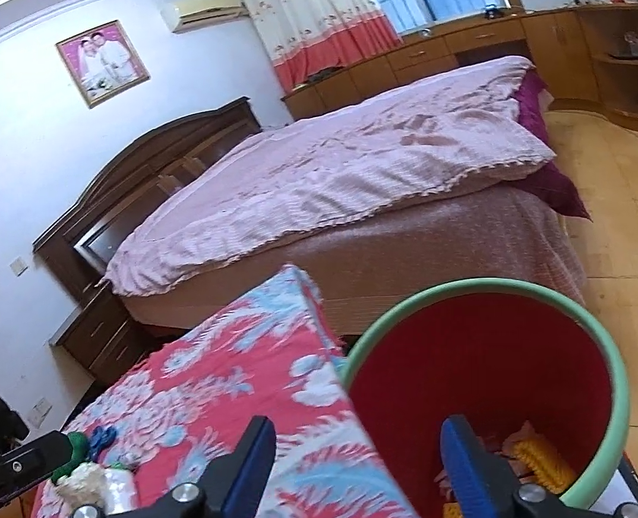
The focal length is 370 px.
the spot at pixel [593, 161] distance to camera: 139 cm
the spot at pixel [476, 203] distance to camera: 62 cm
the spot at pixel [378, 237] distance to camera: 74 cm
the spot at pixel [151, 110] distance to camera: 237 cm
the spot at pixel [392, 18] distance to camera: 284 cm
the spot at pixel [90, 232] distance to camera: 190 cm
